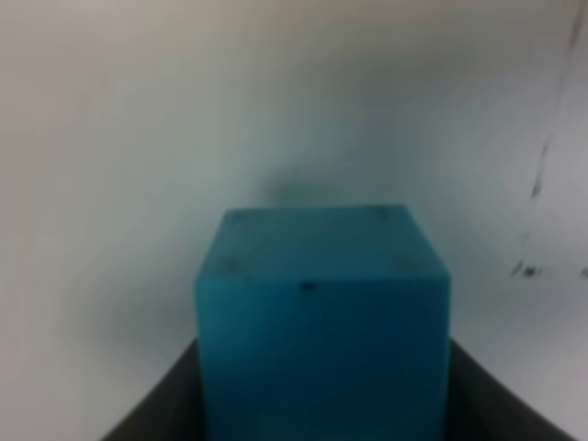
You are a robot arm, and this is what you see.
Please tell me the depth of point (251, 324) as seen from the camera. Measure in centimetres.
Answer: about 9.1 centimetres
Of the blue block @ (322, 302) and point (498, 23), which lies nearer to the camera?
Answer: the blue block @ (322, 302)
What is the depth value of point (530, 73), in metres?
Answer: about 0.154 metres
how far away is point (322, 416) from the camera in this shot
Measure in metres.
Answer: about 0.095 metres
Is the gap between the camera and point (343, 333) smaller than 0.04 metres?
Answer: no
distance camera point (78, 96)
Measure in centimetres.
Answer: about 13.8 centimetres
